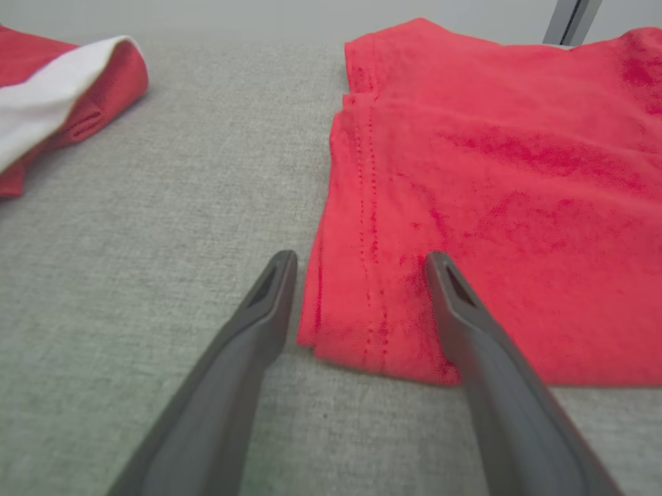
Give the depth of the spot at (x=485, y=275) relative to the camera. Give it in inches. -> 4.1
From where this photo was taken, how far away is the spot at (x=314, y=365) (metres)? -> 0.096
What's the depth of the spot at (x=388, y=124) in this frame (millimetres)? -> 139
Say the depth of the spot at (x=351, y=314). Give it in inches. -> 3.9
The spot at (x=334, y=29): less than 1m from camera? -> Yes
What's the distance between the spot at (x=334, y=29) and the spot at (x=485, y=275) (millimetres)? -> 598
